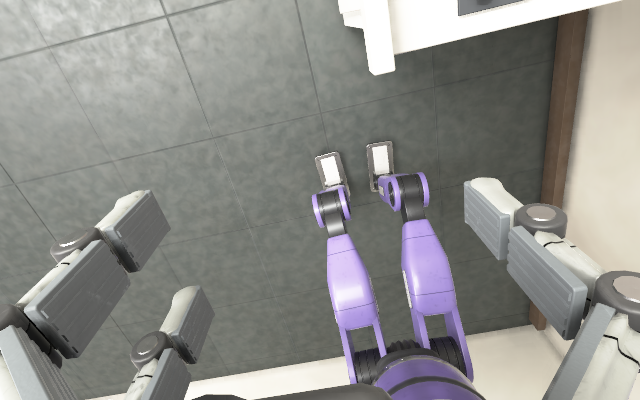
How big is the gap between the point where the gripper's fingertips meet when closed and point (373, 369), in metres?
0.717

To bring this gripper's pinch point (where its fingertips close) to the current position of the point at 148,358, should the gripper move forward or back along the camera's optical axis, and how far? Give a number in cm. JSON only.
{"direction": "back", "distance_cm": 2.2}

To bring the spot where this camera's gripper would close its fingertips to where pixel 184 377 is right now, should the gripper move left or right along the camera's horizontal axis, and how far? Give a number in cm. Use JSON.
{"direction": "left", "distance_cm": 5.6}

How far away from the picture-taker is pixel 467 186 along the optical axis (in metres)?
0.140

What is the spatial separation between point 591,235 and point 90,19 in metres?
1.901

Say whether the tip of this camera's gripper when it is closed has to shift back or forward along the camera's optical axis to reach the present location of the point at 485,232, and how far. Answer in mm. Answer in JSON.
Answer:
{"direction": "back", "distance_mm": 23}

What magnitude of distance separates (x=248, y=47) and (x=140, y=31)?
0.353m

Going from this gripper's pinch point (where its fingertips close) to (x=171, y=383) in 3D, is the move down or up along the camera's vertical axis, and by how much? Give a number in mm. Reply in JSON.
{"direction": "down", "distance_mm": 56}

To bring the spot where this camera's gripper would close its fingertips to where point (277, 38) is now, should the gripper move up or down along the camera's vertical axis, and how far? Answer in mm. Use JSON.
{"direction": "up", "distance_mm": 555}

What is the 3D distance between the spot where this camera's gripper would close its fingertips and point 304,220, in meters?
1.321

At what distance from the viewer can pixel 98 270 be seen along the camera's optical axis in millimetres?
105

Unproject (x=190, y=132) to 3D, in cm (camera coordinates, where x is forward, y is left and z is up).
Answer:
(127.5, 49.0, 25.5)

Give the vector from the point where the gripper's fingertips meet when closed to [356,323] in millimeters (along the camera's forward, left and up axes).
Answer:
(638, -85, -276)

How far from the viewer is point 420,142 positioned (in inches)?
51.78

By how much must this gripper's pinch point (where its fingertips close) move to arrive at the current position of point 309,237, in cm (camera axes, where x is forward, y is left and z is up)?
(135.9, 4.7, -15.5)

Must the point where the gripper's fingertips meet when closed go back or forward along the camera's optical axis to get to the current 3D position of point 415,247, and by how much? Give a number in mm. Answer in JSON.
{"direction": "forward", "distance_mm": 656}

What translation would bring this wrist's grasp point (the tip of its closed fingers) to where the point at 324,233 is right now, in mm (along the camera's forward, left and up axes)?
(1351, -20, -136)

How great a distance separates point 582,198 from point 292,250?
116.8 centimetres

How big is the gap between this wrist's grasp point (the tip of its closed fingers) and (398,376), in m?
0.546

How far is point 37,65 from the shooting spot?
3.781 ft
